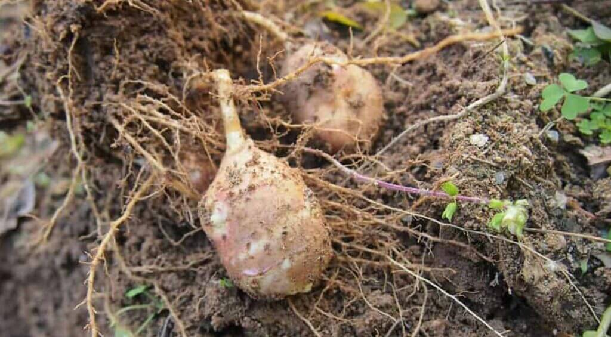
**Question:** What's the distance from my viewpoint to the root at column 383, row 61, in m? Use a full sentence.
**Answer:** Measured from the camera, the root at column 383, row 61 is 0.299 m away.

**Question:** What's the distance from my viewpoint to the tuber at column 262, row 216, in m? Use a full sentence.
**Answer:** Measured from the camera, the tuber at column 262, row 216 is 0.269 m away.

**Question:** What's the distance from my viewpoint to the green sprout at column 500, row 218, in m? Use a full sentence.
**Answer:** Measured from the camera, the green sprout at column 500, row 218 is 0.249 m away.

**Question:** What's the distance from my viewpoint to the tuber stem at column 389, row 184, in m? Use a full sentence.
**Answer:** Measured from the camera, the tuber stem at column 389, row 184 is 0.276 m away.

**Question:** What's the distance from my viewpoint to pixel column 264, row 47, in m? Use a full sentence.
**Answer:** Measured from the camera, pixel column 264, row 47 is 0.328 m away.

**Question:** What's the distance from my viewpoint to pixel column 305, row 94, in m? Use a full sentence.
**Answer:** Measured from the camera, pixel column 305, row 94 is 0.308 m away.

